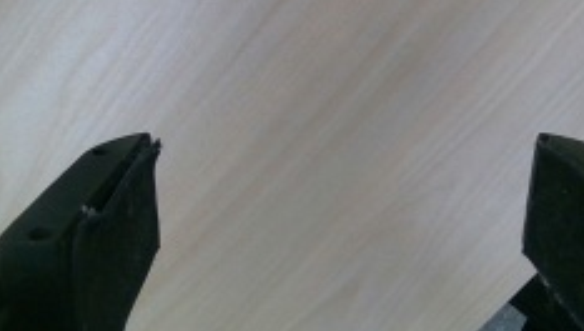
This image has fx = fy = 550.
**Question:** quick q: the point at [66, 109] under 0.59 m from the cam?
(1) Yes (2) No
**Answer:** (1) Yes

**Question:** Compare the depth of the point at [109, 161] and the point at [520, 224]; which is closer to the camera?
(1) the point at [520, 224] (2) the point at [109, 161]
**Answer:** (2) the point at [109, 161]

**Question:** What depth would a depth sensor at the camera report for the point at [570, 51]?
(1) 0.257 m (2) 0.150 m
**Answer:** (1) 0.257 m

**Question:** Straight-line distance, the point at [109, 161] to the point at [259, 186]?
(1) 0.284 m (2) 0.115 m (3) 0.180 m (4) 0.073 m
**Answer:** (3) 0.180 m

